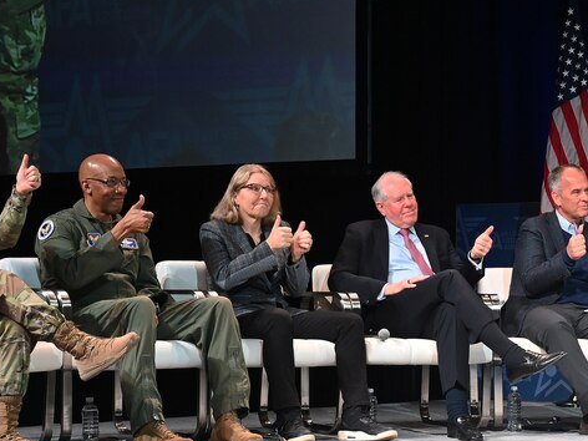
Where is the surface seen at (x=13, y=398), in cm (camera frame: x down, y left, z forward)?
(54, 85, 437)

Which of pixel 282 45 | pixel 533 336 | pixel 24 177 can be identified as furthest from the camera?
pixel 282 45

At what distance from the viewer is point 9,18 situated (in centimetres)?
718

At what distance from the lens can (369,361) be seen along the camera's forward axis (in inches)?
211

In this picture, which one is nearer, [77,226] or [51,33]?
[77,226]

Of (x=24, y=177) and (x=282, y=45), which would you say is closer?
(x=24, y=177)

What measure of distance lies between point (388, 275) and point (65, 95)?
2.23 meters

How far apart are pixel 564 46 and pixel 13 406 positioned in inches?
156

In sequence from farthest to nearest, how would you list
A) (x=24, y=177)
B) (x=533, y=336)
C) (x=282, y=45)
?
(x=282, y=45) > (x=533, y=336) > (x=24, y=177)

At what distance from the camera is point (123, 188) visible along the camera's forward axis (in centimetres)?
496

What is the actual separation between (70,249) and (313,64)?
81.2 inches

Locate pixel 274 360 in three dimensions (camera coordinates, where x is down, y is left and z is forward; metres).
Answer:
(0.49, 0.07, 5.02)

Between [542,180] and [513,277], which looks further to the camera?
[542,180]

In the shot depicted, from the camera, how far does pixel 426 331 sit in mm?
5420

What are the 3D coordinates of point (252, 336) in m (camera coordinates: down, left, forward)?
(0.42, 0.15, 5.10)

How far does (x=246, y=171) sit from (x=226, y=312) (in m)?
0.67

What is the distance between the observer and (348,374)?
5168 millimetres

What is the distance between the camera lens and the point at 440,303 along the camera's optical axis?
211 inches

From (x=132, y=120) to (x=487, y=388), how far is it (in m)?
2.27

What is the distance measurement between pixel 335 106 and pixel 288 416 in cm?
187

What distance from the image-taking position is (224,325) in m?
4.84

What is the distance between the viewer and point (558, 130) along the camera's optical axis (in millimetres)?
7170

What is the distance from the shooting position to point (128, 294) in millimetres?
4941
